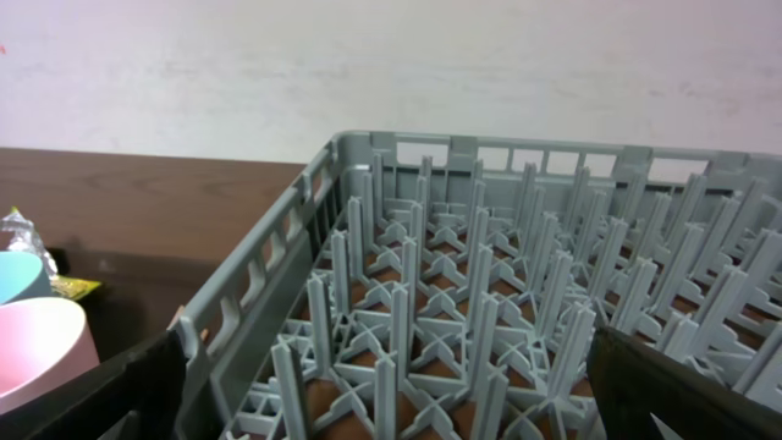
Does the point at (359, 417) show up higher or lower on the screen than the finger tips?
lower
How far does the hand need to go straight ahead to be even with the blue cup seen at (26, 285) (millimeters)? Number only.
133
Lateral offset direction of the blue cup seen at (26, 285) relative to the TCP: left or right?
left
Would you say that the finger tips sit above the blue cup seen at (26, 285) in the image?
no
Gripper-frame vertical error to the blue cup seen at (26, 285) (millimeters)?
down by 70
